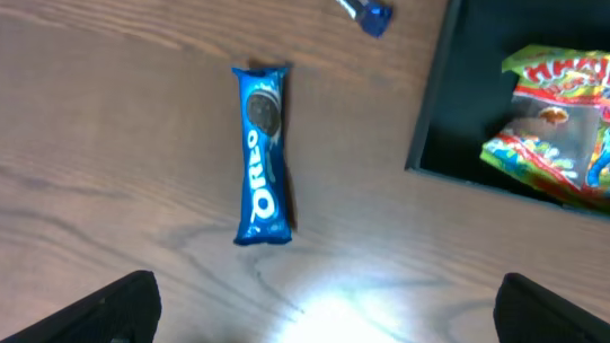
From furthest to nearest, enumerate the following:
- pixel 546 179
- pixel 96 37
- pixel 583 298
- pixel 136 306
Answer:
pixel 96 37 > pixel 583 298 > pixel 546 179 > pixel 136 306

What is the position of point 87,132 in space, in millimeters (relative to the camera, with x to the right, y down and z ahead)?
(-260, -47, 449)

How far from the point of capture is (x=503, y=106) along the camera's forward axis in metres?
0.349

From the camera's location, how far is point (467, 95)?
1.169ft

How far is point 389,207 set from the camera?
14.72 inches

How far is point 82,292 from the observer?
449mm

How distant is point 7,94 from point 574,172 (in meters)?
0.635

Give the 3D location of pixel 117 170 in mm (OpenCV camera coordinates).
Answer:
(-219, -1, 440)

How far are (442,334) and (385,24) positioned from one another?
31.7cm

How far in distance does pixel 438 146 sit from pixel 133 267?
366 millimetres

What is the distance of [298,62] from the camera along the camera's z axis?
395 millimetres

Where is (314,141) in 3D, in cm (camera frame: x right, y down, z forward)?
(1.0, -3.2, 39.1)

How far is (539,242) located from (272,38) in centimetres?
34.5

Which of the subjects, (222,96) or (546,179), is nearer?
(546,179)

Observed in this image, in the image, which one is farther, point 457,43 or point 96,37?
point 96,37

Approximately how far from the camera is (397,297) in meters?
0.372

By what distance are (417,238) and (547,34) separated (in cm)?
23.7

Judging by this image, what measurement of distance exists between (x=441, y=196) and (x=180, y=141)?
29.1 cm

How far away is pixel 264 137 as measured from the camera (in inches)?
14.10

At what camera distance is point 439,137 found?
0.362 metres

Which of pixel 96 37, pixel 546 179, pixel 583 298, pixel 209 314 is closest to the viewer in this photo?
pixel 546 179

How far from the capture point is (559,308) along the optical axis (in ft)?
0.231

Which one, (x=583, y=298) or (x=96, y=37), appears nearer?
(x=583, y=298)
